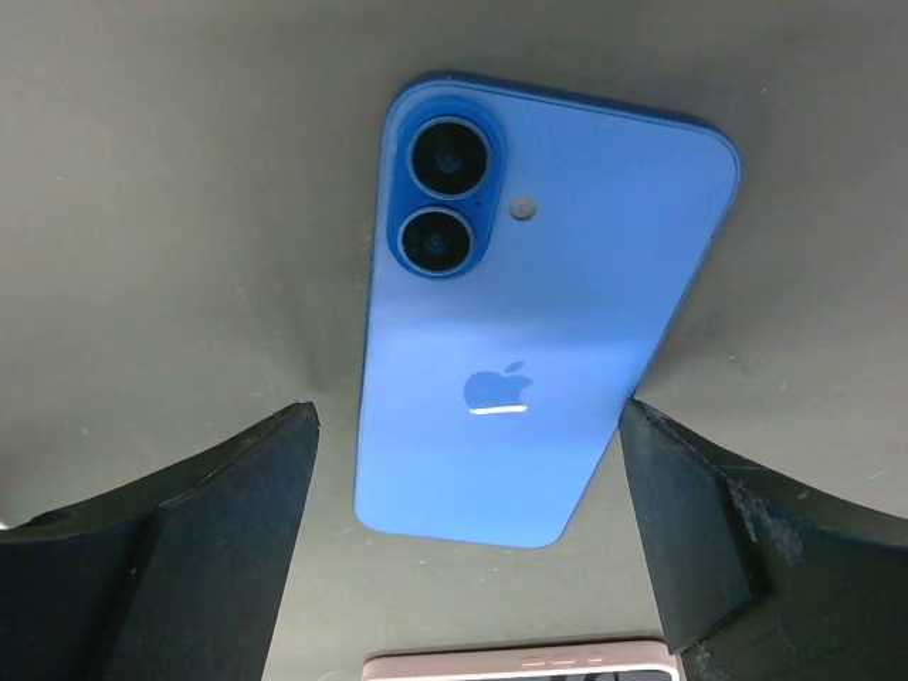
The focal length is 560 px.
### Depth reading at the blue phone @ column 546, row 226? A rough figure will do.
It's about 5 inches away.

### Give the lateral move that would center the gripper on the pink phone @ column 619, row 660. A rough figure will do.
Approximately 3 inches to the right.

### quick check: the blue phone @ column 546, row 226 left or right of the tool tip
Right, judging by the image.

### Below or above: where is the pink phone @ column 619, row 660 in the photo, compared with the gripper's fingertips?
In the photo, the pink phone @ column 619, row 660 is below the gripper's fingertips.

